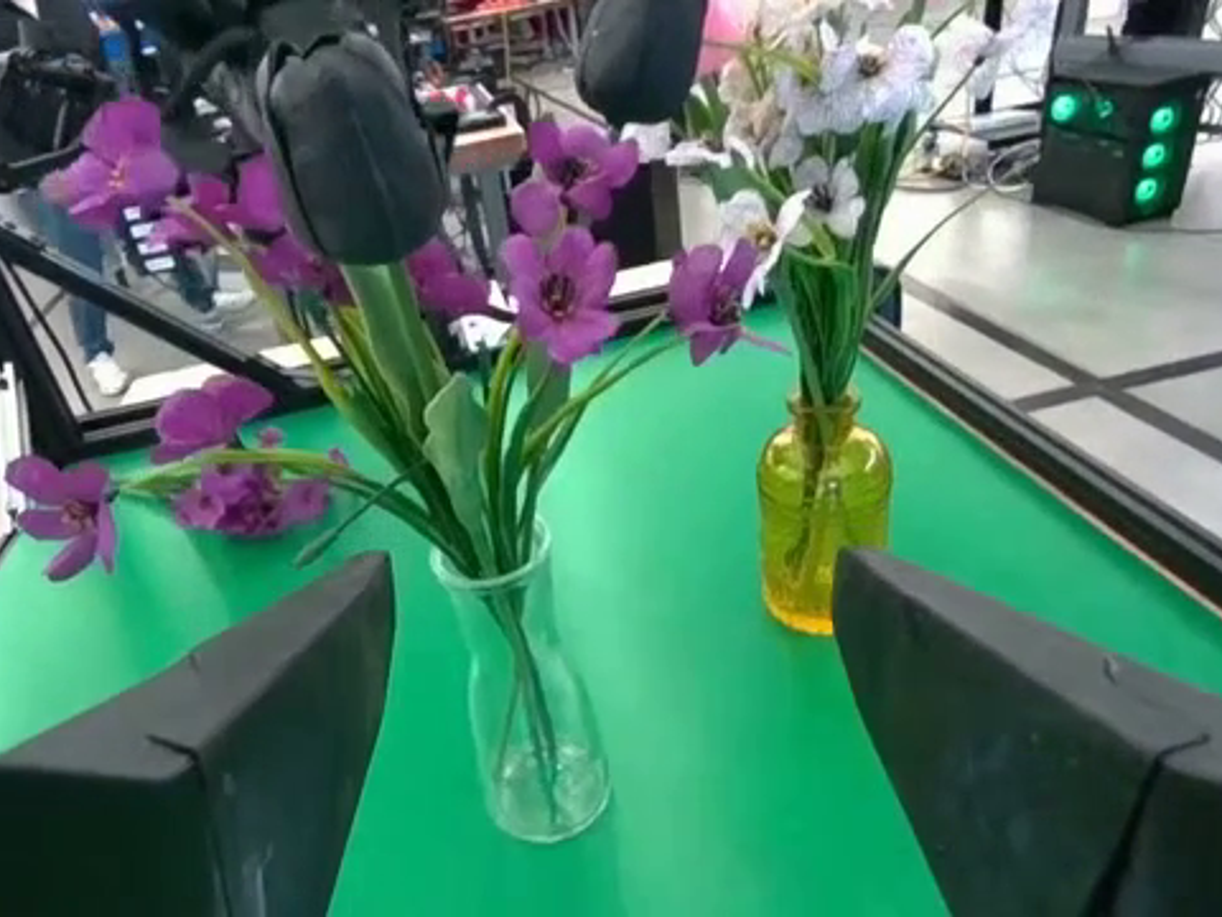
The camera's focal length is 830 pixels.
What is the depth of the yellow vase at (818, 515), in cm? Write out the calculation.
Physical size ≈ 6.2 cm
Opposite edges: (758, 518), (886, 512)
Apparent size = √((886 - 758)² + (518 - 512)²) = 128 px
Depth = focal length · physical size / apparent size = 830 · 6.2 / 128 = 40.2 cm
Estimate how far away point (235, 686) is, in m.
0.07
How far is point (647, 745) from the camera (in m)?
0.39
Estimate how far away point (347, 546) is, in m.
0.59
